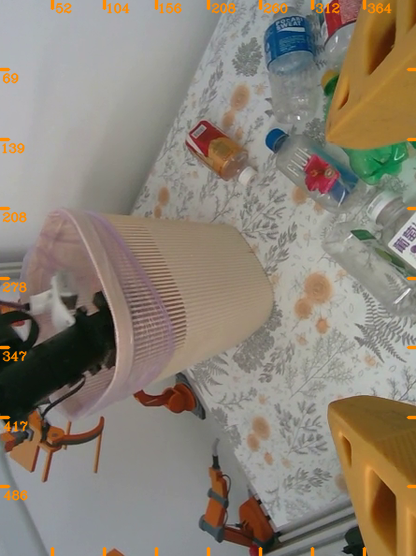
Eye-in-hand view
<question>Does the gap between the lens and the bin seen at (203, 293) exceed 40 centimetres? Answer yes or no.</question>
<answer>yes</answer>
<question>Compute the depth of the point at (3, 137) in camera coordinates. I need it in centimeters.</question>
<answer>approximately 64.5 centimetres</answer>
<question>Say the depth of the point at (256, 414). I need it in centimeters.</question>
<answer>approximately 66.0 centimetres</answer>
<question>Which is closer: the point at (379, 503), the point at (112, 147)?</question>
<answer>the point at (379, 503)</answer>
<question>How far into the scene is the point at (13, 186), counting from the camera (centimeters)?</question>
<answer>approximately 73.2 centimetres</answer>
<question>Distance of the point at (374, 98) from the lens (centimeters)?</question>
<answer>approximately 6.8 centimetres</answer>
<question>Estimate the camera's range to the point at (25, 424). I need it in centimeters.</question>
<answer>approximately 39.0 centimetres</answer>
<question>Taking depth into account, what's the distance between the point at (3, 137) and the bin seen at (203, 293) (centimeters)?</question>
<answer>approximately 47.2 centimetres</answer>
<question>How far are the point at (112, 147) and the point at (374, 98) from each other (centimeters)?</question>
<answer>approximately 78.5 centimetres</answer>
